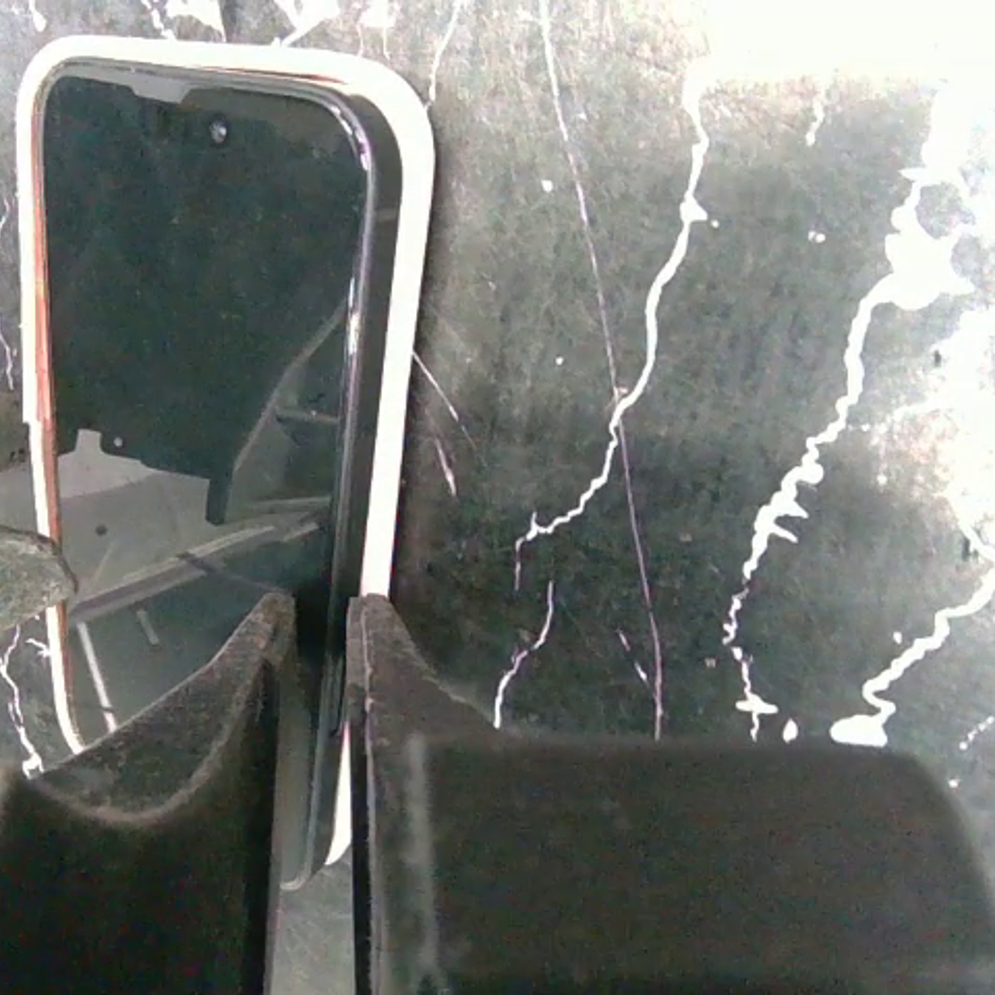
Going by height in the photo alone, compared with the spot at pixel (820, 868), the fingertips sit higher.
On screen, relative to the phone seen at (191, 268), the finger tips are lower.
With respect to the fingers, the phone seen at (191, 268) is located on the left.
